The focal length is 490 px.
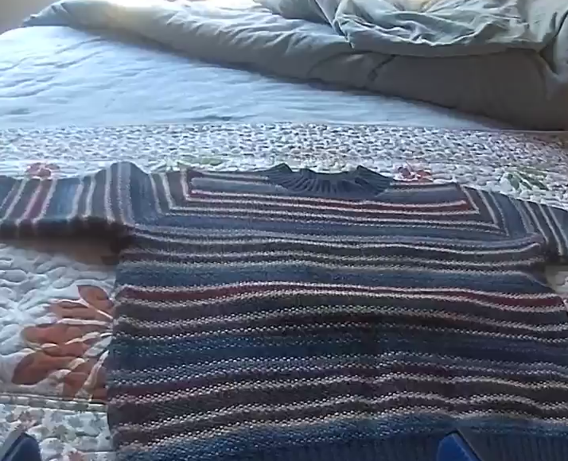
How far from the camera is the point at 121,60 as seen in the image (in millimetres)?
1239

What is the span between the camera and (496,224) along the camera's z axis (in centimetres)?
66.0

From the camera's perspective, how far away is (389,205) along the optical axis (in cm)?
68.7

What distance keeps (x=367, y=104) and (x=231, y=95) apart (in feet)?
0.998

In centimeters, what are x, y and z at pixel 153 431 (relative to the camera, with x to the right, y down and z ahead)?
(-10.3, 16.0, 35.7)

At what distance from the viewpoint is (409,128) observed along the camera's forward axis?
963mm

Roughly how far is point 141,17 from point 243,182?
931 mm

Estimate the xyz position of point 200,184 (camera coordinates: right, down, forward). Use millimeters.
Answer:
(-117, -66, 684)

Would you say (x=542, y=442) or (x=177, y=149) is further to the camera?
(x=177, y=149)

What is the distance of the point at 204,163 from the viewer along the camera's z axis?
0.768 meters

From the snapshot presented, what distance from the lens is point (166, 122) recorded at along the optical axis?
92.9 cm

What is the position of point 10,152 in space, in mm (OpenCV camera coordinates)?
(-474, -151, 759)

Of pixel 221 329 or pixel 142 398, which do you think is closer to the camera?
pixel 142 398

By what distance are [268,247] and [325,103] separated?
1.981 ft

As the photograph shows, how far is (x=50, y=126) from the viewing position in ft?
2.864

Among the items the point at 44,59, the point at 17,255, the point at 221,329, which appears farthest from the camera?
the point at 44,59

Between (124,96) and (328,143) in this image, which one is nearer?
(328,143)

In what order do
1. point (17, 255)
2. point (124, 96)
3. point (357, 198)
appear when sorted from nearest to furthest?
1. point (17, 255)
2. point (357, 198)
3. point (124, 96)

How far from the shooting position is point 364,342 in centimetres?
45.6

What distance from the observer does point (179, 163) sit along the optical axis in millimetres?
767

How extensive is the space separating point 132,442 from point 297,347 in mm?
177

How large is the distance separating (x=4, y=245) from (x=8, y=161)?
0.864 ft

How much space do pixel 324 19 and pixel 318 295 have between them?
3.496ft
